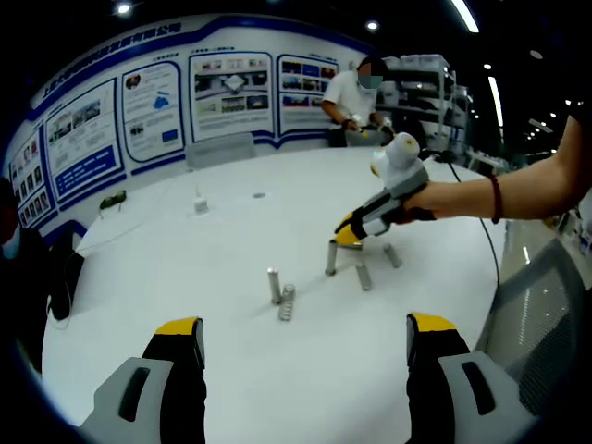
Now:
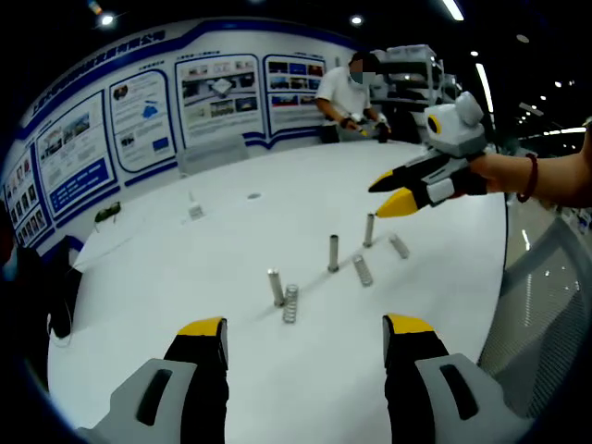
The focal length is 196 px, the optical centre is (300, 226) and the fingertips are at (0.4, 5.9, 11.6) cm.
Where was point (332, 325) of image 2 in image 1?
[326, 325]
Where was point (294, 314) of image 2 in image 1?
[289, 312]
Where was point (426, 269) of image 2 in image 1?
[422, 279]
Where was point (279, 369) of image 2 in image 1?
[272, 364]
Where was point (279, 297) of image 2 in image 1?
[277, 295]
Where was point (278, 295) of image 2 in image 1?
[276, 293]
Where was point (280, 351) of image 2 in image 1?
[274, 347]
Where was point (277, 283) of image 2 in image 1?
[276, 282]
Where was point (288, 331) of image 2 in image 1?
[283, 329]
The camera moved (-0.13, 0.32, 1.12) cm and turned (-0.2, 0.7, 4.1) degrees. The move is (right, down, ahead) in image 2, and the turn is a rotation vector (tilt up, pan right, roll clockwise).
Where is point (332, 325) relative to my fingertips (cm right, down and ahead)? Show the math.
Same point in image 1: (326, 325)
Lens distortion: small
Corrected for the turn = (326, 325) rotated by (0.2, -0.7, -4.1) degrees = (330, 322)
Parallax in y = 322 - 325 = -3 px, too small to triangulate
Depth by eye ~ 20.2 cm
Right of the camera ~ 3.6 cm
Down from the camera ~ 11.2 cm
Offset = (right, down, depth) - fingertips = (3.6, 11.2, 20.2) - (0.4, 5.9, 11.6) = (3.2, 5.3, 8.6) cm
Would closing now pinch that exact spot? no
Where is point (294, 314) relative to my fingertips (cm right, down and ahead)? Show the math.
Same point in image 1: (289, 312)
Lens distortion: small
Corrected for the turn = (289, 312) rotated by (0.2, -0.7, -4.1) degrees = (293, 312)
Parallax in y = 312 - 314 = -2 px, too small to triangulate
Depth by eye ~ 21.8 cm
Right of the camera ~ -0.8 cm
Down from the camera ~ 10.5 cm
Offset = (right, down, depth) - fingertips = (-0.8, 10.5, 21.8) - (0.4, 5.9, 11.6) = (-1.2, 4.6, 10.2) cm
Would closing now pinch that exact spot? no
